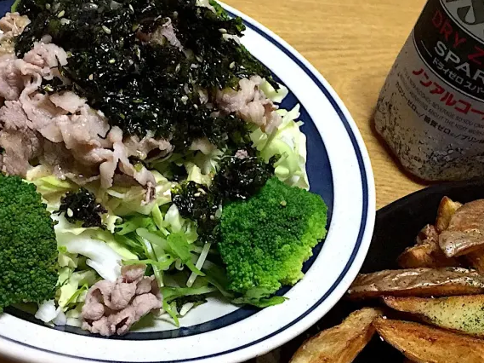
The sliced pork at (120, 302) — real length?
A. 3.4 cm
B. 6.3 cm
A

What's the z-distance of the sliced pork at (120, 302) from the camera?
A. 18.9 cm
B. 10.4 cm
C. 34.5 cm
C

